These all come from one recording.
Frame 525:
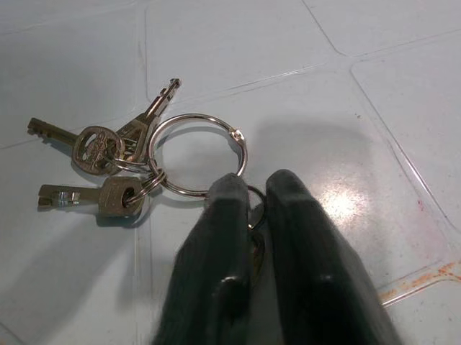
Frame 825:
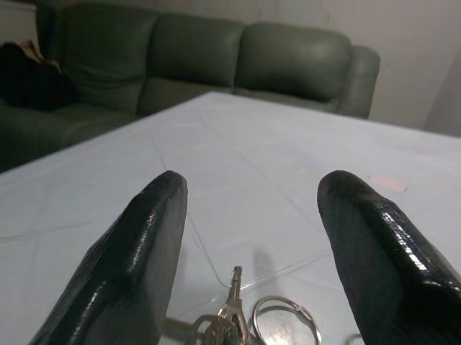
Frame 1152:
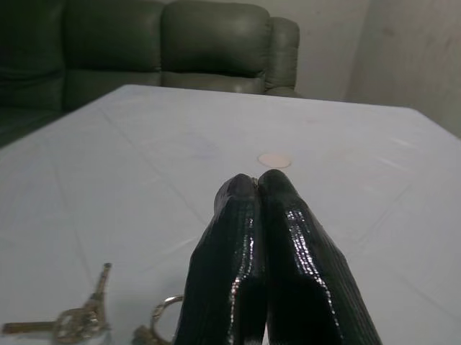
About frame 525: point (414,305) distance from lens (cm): 8.7
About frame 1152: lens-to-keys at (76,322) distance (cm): 18.8
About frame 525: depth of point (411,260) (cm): 9.3
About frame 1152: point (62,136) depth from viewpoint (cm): 44.7
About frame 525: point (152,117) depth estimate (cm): 12.7
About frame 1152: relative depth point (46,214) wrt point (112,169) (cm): -8.5
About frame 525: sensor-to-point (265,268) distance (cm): 10.4
